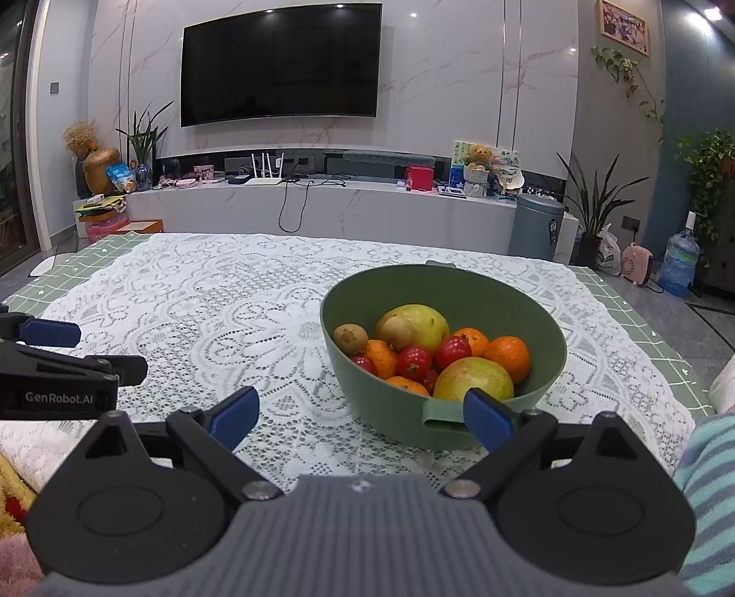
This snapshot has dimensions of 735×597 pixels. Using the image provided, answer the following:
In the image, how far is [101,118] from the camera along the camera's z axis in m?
1.755

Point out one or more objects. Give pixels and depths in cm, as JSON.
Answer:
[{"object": "marble wall", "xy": [460, 92], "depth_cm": 161.0}, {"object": "black television", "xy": [280, 64], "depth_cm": 154.2}, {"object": "long white console", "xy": [322, 207], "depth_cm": 177.6}]

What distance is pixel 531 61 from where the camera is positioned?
1.441 meters

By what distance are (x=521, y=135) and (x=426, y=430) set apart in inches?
80.52

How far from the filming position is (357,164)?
1924 mm

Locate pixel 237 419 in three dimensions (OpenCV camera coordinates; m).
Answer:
(-0.043, 0.038, 0.109)

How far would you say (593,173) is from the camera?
65.94 inches

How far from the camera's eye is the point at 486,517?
0.155 ft

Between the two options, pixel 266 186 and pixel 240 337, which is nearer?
pixel 240 337

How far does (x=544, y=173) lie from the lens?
1.766 meters

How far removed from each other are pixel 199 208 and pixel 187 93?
0.779 meters

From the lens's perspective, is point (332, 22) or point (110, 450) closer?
point (110, 450)

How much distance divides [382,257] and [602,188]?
196.5cm

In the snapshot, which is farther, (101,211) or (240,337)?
(101,211)

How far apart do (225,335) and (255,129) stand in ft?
6.218

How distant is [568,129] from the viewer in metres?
1.602

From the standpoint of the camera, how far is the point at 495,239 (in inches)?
69.03

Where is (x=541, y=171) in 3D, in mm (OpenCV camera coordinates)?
(1087, -830, 1765)
